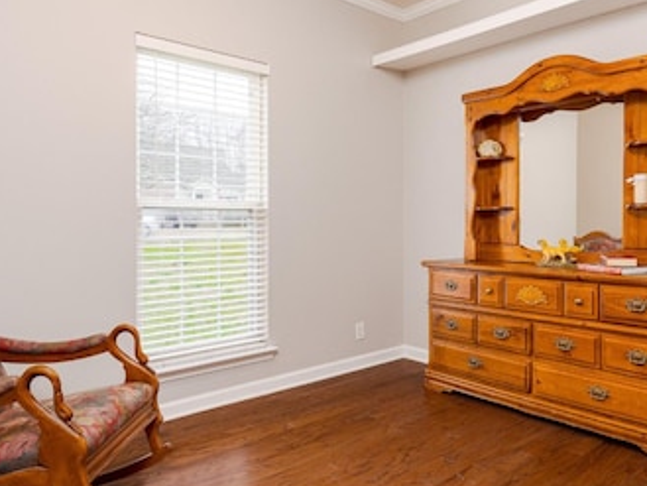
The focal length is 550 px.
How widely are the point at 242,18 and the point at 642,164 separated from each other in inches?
101

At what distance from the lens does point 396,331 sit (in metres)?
4.38

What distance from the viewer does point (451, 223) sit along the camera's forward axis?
402cm

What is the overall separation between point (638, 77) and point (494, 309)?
1494 millimetres

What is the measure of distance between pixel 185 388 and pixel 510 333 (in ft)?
6.29

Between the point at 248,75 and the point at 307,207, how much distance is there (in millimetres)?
942

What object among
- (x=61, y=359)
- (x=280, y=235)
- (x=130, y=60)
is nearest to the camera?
(x=61, y=359)

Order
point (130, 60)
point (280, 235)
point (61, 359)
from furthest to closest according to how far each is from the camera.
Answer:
point (280, 235) → point (130, 60) → point (61, 359)

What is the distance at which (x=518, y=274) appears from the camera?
2973 mm

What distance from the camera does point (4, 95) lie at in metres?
2.80

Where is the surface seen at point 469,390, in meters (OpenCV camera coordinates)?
(0.91, 0.91, 3.28)

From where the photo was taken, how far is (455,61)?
12.9 ft

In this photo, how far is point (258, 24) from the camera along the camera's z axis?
11.7ft

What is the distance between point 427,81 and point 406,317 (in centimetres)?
189

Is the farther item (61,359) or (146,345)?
(146,345)

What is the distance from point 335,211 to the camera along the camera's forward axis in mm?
3972

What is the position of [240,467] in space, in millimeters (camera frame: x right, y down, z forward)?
(-358, 1025, 2602)

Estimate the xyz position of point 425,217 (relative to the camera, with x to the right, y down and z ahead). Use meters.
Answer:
(0.82, -0.20, 4.23)

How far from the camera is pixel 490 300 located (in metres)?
3.16

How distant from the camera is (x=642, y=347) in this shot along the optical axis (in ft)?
7.87

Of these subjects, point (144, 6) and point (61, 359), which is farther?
point (144, 6)

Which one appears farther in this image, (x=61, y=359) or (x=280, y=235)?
(x=280, y=235)

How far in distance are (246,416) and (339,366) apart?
0.93 metres
